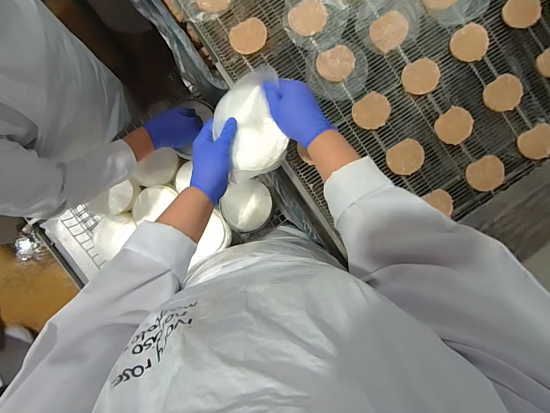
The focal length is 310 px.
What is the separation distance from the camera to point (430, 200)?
63.5 cm

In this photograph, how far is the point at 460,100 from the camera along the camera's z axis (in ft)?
2.093

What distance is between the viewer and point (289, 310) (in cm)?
22.0

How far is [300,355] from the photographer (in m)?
0.178

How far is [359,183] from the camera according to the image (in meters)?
0.426

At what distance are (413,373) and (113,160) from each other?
623mm

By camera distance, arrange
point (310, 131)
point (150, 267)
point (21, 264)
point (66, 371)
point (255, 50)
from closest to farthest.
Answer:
point (66, 371), point (150, 267), point (310, 131), point (255, 50), point (21, 264)

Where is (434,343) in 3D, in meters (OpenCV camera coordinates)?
(0.107, 0.093, 0.222)

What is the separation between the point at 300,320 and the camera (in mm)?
210

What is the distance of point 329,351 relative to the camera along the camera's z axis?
0.186 metres

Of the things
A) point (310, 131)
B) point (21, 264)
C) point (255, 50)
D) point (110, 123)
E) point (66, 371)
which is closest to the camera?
point (66, 371)

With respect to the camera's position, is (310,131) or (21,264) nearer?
(310,131)

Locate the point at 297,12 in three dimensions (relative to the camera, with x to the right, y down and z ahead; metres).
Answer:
(0.041, -0.371, 0.604)

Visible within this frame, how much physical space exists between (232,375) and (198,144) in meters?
0.381

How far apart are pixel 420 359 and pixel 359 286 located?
0.269ft

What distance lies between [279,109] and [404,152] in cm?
29.4

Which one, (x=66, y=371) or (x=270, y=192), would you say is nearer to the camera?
(x=66, y=371)

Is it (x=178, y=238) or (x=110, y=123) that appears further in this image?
(x=110, y=123)

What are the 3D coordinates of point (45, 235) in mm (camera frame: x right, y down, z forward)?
(-661, 83, 838)

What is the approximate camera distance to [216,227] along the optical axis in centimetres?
81.9

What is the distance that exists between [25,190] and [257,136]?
0.387 metres

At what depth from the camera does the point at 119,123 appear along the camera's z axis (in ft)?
2.666

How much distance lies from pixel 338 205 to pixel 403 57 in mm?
380
